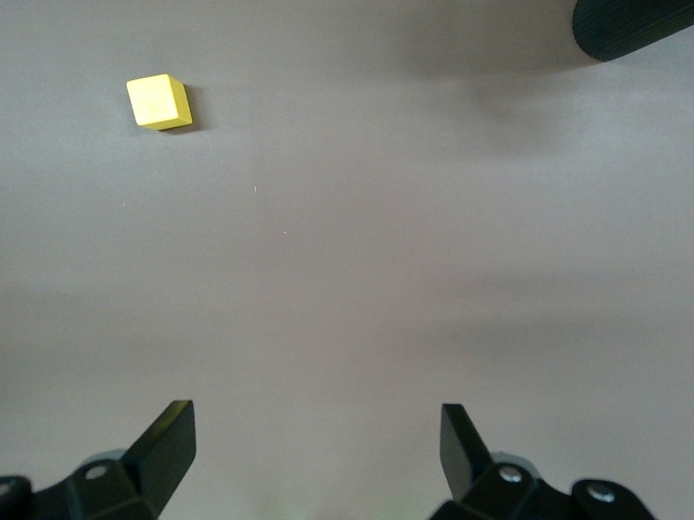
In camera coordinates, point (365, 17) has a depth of 50.4 centimetres.
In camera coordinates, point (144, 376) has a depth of 59.4 centimetres.
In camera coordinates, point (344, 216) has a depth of 55.2 centimetres.
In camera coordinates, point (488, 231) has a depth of 55.8 centimetres.
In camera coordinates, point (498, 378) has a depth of 60.1 centimetres.
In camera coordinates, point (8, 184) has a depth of 53.9 centimetres.
